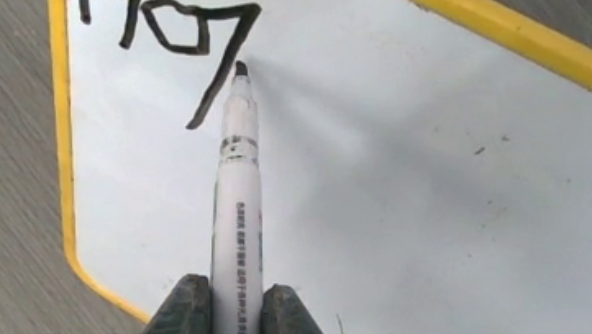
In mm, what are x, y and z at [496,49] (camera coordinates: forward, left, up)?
(148, -40, 23)

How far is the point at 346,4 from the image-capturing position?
0.513ft

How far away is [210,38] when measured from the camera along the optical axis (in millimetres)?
182

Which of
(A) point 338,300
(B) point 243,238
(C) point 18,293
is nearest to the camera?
(B) point 243,238

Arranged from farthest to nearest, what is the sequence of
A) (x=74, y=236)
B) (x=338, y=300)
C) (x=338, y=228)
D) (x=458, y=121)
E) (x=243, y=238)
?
(x=74, y=236)
(x=338, y=300)
(x=338, y=228)
(x=458, y=121)
(x=243, y=238)

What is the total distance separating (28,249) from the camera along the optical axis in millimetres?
340

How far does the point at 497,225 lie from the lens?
179 mm

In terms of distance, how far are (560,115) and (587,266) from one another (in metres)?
0.044

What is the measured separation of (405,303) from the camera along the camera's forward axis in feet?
0.708

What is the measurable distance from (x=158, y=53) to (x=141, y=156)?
0.159ft

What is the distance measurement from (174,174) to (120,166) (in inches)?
0.98

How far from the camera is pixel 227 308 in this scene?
126 millimetres

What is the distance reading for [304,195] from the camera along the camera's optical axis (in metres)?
0.205

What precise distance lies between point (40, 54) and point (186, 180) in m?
0.155

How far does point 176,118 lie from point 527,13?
0.180 meters

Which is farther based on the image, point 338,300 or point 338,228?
point 338,300

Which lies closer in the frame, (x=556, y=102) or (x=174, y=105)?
(x=556, y=102)

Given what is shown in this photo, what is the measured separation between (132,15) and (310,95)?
0.054 metres

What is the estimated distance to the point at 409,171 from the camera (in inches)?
7.13

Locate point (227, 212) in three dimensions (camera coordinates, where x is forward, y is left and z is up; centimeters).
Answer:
(14.1, 1.4, -0.9)

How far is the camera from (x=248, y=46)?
17.8 centimetres

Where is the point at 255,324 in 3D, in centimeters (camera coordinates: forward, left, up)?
(12.5, 0.7, -2.8)

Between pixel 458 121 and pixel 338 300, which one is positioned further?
pixel 338 300
